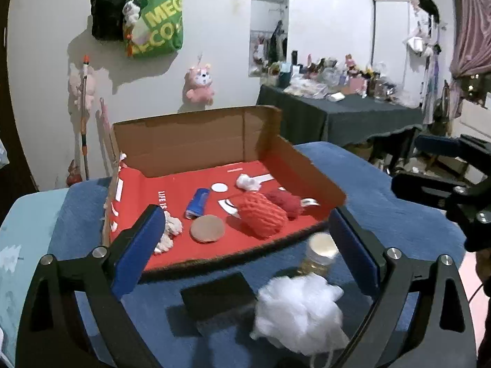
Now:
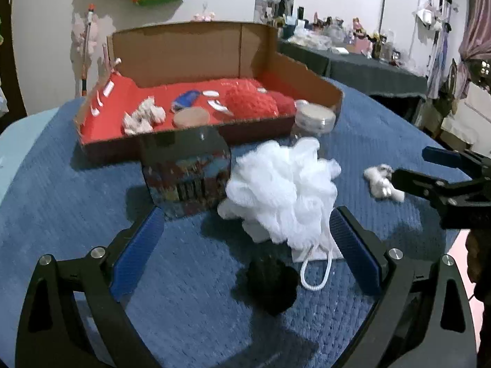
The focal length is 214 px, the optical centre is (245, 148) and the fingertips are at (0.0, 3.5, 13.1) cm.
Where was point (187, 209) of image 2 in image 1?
[222, 326]
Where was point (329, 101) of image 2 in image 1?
[335, 202]
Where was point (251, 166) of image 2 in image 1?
[275, 309]
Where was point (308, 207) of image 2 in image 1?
[317, 330]
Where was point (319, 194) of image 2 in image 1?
[324, 320]
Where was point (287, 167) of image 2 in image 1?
[302, 307]
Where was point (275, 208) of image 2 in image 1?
[293, 336]
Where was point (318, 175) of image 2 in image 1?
[324, 308]
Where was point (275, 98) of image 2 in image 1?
[284, 204]
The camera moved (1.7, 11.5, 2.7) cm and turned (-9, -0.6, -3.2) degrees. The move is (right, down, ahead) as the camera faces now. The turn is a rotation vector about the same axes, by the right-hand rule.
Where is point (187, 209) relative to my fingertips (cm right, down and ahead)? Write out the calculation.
Match in image 1: (222, 326)
Lens distortion: too large to triangulate
Estimated depth ≈ 17.4 cm
Right of the camera ≈ -4.9 cm
Down from the camera ≈ 5.3 cm
From the fingertips = (right, down, depth) - fingertips = (-4.9, 5.3, 17.4) - (0.0, 3.5, 13.1) = (-4.9, 1.8, 4.3) cm
Would closing now pinch that exact spot? no
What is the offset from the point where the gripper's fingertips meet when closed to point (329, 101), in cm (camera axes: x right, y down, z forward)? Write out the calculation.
Match in image 1: (335, 202)
Lens distortion: too large to triangulate
Estimated depth ≈ 30.5 cm
Right of the camera ≈ 12.9 cm
Down from the camera ≈ -7.1 cm
From the fingertips = (right, down, depth) - fingertips = (12.9, -7.1, 30.5) - (0.0, 3.5, 13.1) = (12.9, -10.6, 17.4) cm
Would closing now pinch that exact spot? no
